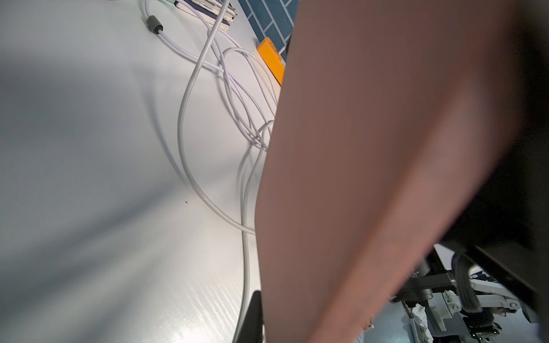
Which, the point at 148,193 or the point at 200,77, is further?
the point at 200,77

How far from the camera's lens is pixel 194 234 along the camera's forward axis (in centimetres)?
16.8

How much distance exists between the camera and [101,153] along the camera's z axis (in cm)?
13.6

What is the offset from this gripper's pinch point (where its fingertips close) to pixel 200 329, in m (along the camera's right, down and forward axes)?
(-0.051, 0.052, 0.049)

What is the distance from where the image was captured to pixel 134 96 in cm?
17.2

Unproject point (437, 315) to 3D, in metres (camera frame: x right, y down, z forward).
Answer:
(0.835, 0.607, 0.940)

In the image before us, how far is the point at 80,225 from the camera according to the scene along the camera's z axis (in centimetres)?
11.4

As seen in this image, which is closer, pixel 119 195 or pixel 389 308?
pixel 119 195

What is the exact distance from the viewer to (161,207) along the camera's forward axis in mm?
154

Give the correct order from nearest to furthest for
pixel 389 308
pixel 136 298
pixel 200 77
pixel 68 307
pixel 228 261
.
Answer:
pixel 68 307
pixel 136 298
pixel 228 261
pixel 200 77
pixel 389 308

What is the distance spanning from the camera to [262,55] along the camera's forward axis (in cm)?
48.6

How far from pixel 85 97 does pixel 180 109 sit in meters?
0.08

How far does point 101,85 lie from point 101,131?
4.1 centimetres

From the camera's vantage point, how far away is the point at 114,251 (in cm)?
12.2

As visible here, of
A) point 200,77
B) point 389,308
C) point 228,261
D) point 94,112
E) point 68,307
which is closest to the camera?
point 68,307

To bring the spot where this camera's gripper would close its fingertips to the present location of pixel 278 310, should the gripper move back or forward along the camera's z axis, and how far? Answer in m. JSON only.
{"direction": "back", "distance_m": 0.023}

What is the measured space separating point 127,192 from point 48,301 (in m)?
0.07

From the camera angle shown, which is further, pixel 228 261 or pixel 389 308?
pixel 389 308

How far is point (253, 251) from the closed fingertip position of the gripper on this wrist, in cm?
12.3

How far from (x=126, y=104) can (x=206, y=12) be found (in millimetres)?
268

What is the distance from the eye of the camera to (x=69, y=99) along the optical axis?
0.436ft

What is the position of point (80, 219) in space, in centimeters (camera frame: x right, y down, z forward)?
(-11.2, 2.0, 11.5)

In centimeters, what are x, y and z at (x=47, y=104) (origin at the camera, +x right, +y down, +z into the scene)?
(-14.1, -4.8, 12.2)

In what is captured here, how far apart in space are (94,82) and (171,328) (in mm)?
182

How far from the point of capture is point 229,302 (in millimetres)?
171

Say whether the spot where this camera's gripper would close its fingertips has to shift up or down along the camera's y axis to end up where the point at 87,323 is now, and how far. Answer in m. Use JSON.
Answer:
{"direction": "down", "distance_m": 0.020}

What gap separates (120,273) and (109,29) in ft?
0.66
